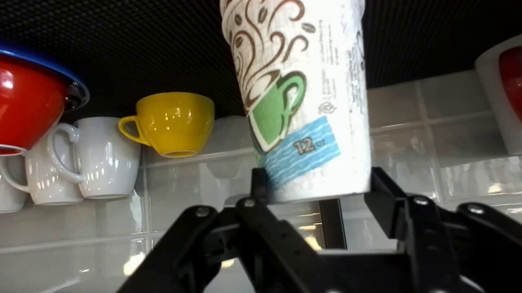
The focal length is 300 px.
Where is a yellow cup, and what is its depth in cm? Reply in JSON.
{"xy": [177, 122], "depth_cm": 33.5}
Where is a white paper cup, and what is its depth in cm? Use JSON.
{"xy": [301, 101], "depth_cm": 14.1}
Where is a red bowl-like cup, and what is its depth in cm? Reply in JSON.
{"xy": [30, 94], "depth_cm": 21.3}
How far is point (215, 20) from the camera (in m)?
0.21
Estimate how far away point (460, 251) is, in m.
0.12
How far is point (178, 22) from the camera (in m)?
0.20
